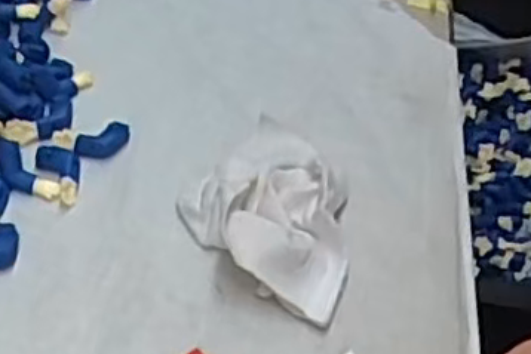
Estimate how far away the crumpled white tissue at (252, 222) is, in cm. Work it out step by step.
Opposite edges: (178, 198), (330, 322)
Real size ≈ 6.8 cm
Size in pixels = √((330 - 178)² + (322 - 198)²) = 196 px
Focal length ≈ 940 px
Depth = focal length × real size / size in pixels = 940 × 6.8 / 196 = 32.6 cm
